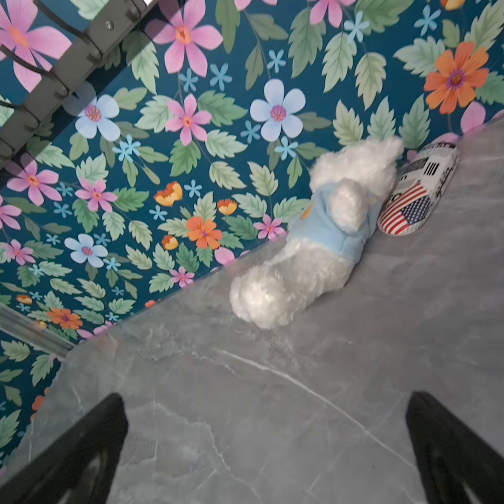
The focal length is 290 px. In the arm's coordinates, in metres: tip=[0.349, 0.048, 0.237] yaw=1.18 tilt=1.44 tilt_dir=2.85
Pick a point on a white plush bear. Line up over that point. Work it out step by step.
White plush bear: at (288, 277)
Going straight down, the gripper lands: below the picture
Error right in the picture ≈ -0.041 m
Error up in the picture ≈ 0.188 m
Picture right, in the arm's axes = (cos(yaw), sin(yaw)) = (cos(1.18), sin(1.18)) = (0.381, 0.925)
Picture up, in the arm's axes = (-sin(yaw), cos(yaw)) = (-0.925, 0.381)
Move = error right × picture right + error up × picture up = -0.041 × (0.381, 0.925) + 0.188 × (-0.925, 0.381) = (-0.190, 0.034) m
Goal = tip + move = (0.349, 0.048) + (-0.190, 0.034) = (0.159, 0.082) m
Length of the move = √((-0.190)² + 0.034²) = 0.193 m
Lined up before moving (within 0.02 m)? 0.193 ≥ 0.02, so no
